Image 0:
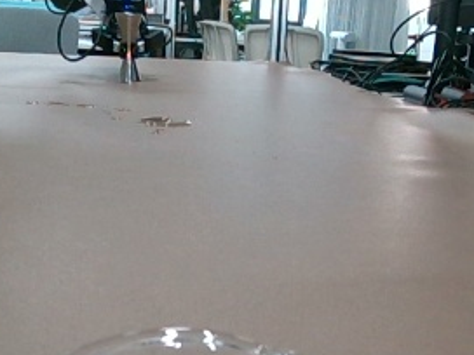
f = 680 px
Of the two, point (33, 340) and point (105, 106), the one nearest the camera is point (33, 340).
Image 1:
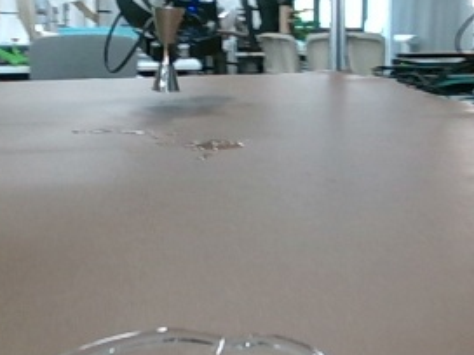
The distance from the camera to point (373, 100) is 44 inches.
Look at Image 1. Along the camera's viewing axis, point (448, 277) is 13 inches out.
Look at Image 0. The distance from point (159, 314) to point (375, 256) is 5 inches.
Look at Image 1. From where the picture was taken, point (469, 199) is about 19 inches away.
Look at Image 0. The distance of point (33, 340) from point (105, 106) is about 25 inches.
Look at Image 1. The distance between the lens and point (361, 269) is 13 inches.
